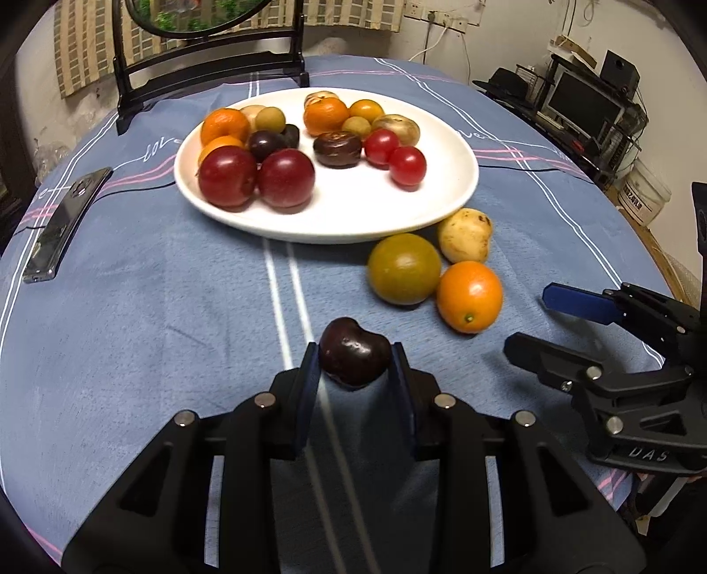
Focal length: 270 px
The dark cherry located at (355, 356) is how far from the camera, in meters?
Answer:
0.107
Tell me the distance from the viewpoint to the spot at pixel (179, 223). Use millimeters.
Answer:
163
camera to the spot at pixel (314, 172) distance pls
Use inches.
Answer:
6.6
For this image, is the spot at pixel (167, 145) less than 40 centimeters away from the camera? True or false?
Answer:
true
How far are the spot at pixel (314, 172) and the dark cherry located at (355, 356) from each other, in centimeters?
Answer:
12.0
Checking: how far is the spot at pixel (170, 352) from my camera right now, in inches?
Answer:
4.6
